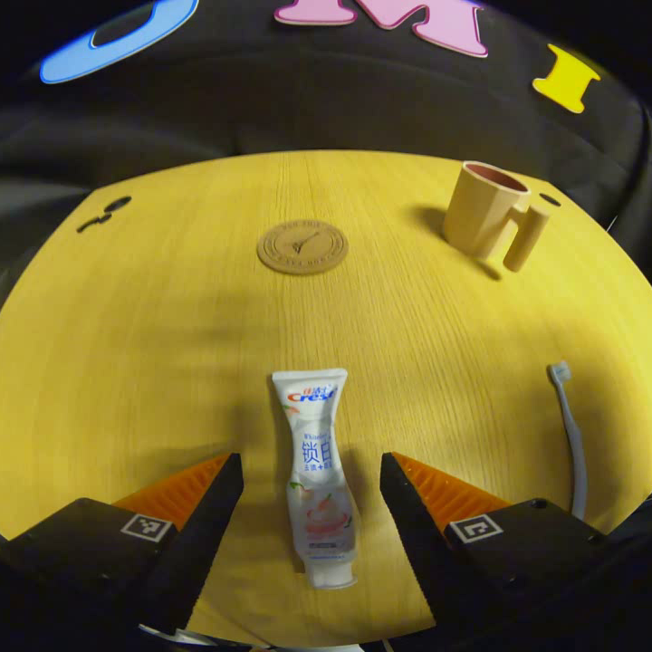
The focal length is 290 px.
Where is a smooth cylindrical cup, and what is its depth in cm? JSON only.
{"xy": [493, 196], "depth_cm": 19.6}
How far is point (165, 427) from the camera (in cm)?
17.4
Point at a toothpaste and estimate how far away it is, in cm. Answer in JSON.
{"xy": [324, 526], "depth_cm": 12.2}
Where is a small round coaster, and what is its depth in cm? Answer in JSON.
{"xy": [303, 243], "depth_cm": 28.2}
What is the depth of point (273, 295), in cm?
24.3
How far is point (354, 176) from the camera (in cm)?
39.6
